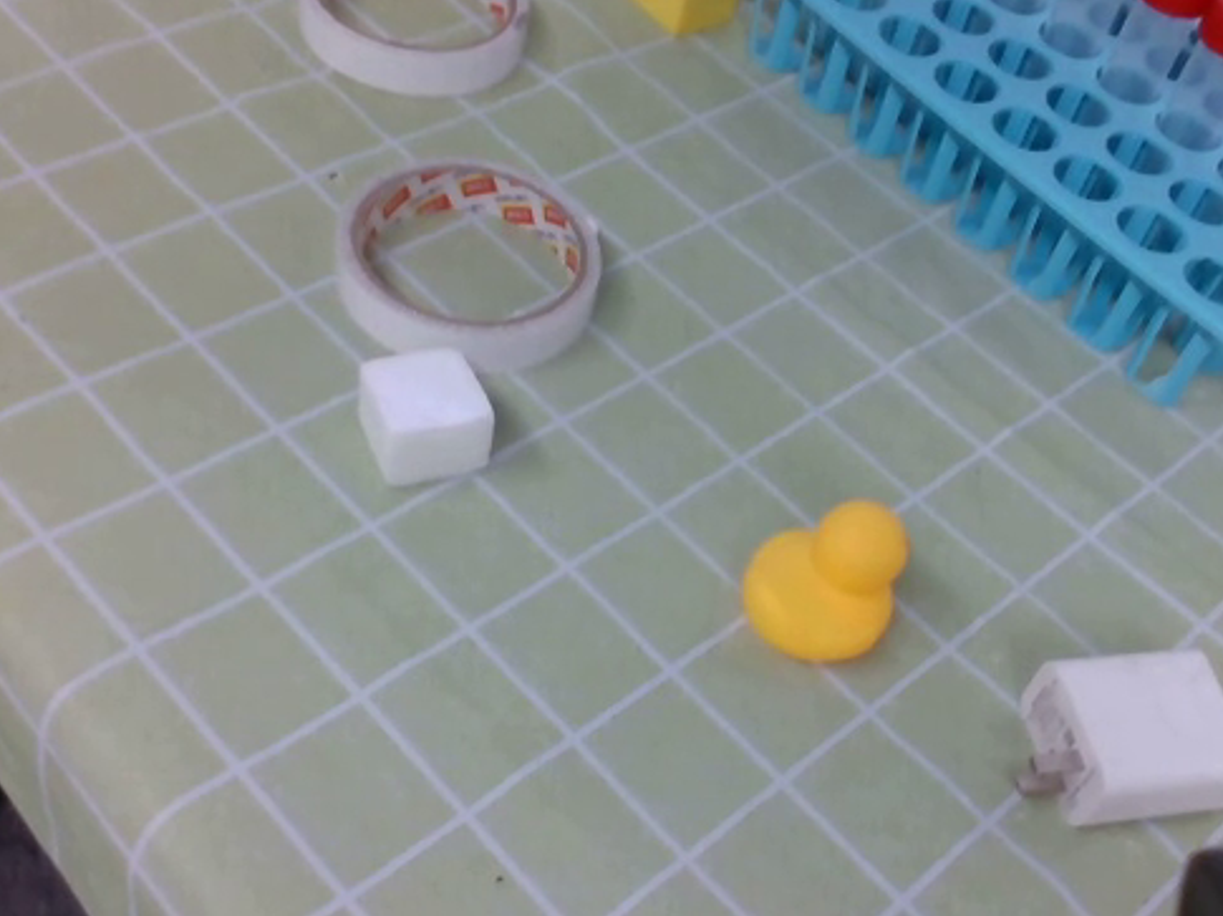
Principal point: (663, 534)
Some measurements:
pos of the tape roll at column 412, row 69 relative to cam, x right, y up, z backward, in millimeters (-99, 183, -602)
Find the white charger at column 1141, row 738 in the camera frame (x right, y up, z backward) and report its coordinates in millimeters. (139, -60, -447)
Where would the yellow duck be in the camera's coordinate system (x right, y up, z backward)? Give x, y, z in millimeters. (48, -21, -461)
